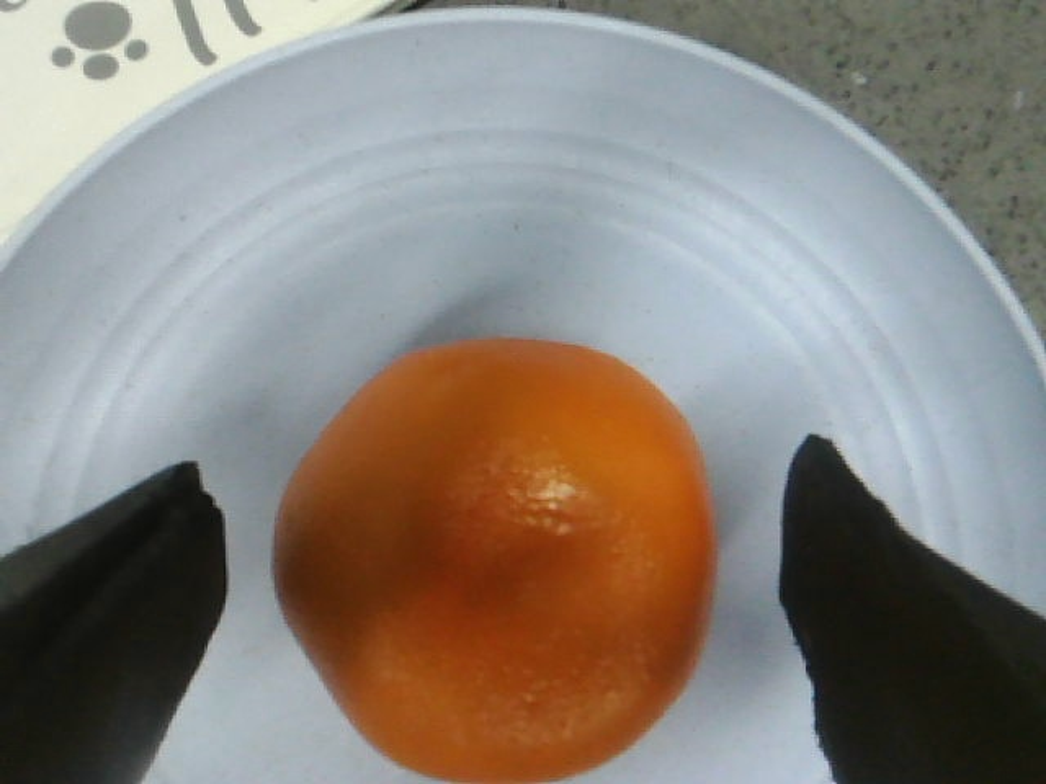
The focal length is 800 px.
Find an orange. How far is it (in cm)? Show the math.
Location: (496, 556)
Edges: (275, 560), (713, 560)
Span in the image = 713 − 275 = 438 px
True span ≈ 6.8 cm
Distance from the camera = focal length × true span ÷ span in the image = 800 × 6.8 ÷ 438 = 12.4 cm
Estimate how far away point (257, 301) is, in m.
0.174
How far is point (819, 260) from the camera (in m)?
0.175
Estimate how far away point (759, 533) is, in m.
0.178
